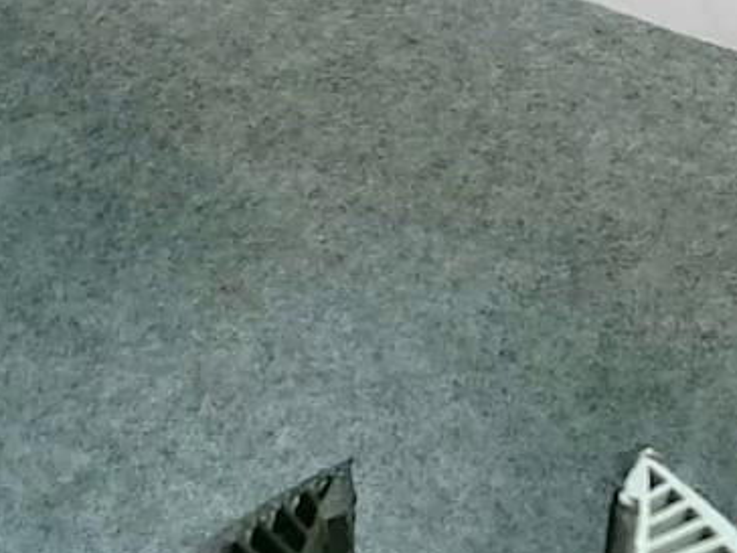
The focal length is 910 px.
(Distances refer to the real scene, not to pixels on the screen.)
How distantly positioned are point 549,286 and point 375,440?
83mm

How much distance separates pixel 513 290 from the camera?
12.79 inches

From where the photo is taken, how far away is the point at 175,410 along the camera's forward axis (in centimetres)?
31.0

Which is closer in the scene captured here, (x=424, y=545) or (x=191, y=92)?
(x=424, y=545)

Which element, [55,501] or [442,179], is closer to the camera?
[55,501]

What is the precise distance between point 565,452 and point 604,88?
0.468ft

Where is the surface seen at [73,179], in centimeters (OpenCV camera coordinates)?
(-10.9, -3.6, 34.6)

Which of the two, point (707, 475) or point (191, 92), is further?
point (191, 92)

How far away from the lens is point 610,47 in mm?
361

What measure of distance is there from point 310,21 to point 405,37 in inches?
1.51

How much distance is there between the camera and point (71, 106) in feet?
1.18

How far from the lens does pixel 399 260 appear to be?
0.33 meters

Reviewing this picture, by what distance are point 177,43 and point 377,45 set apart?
79mm

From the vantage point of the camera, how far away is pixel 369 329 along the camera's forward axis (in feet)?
1.05

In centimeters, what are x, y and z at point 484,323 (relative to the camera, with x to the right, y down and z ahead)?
(4.1, 1.6, 32.0)

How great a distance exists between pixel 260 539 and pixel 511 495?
0.19 metres

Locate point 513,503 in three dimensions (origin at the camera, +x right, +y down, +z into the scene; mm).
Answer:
(48, 74, 295)

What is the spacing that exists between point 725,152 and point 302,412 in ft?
0.60

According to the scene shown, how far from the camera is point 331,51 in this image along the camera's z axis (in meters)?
0.37

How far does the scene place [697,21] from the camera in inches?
13.82

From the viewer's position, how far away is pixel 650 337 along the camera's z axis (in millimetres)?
317
